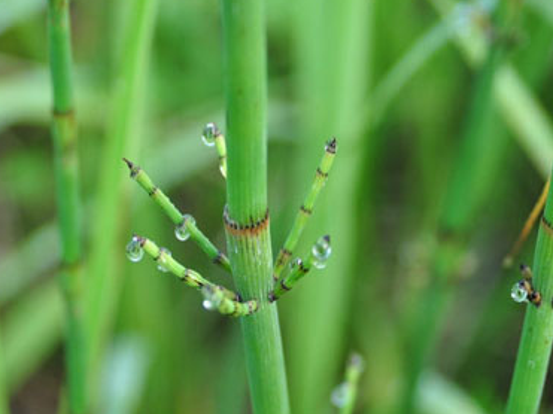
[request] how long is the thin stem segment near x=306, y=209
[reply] 0.019 m
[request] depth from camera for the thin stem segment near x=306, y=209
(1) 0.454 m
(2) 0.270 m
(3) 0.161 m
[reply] 3
